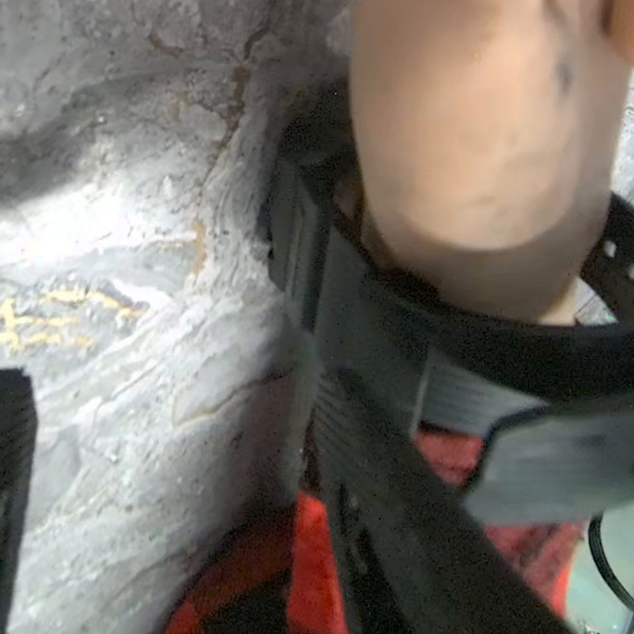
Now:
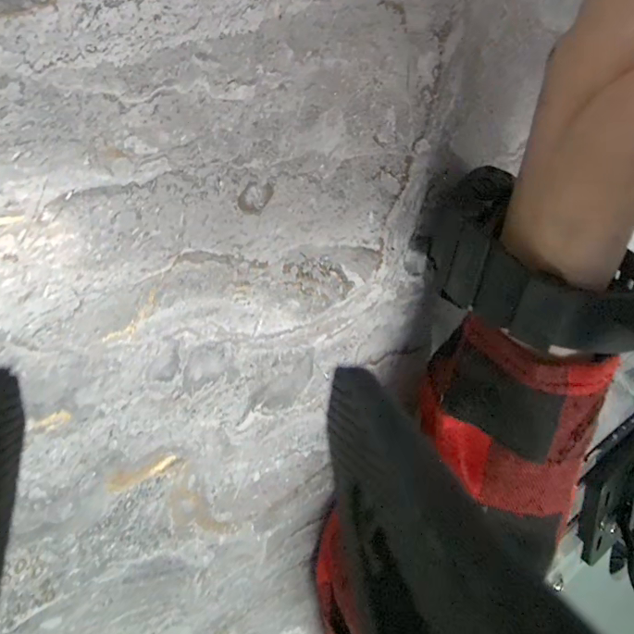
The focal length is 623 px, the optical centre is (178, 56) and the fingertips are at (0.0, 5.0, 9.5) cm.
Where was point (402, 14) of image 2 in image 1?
out of view
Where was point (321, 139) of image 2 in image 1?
[5, 51]
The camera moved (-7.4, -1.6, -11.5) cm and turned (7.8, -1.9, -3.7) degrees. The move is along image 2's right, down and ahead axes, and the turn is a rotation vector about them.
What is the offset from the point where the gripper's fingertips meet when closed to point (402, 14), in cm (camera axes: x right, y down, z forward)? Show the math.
Match in image 1: out of view, so can't triangulate
Depth ≈ 22.3 cm
Right of the camera = (x - centre x) * depth / focal length = (402 - 178) * 22.3 / 623 = 8.0 cm
Down from the camera = (y - centre y) * depth / focal length = (14 - 56) * 22.3 / 623 = -1.5 cm
From the fingertips = (right, down, depth) - fingertips = (8.0, -1.5, 22.3) - (0.0, 5.0, 9.5) = (8.0, -6.5, 12.8) cm
Would the fingertips close on that exact spot? no
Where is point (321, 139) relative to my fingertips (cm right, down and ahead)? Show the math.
Match in image 1: (5, 51)
Lens distortion: small
Without the rotation = (5, 51) rotated by (-7.8, 1.9, 3.7) degrees = (24, 125)
Shift in x = 24 - 321 = -297 px
Pixels from centre = 24 - 178 = -154 px
Depth = (focal length * move right - pixels from centre * move ahead) / shift = (623 * (-7.4) - (-154) * (-11.5)) / (-297) = (-4610.2 - 1771) / (-297) = -6381.2 / (-297) = 21.5 cm
Right of the camera ≈ 5.0 cm
Down from the camera ≈ 2.7 cm
From the fingertips = (right, down, depth) - fingertips = (5.0, 2.7, 21.5) - (0.0, 5.0, 9.5) = (5.0, -2.3, 12.0) cm
Would the fingertips close on that exact spot? no
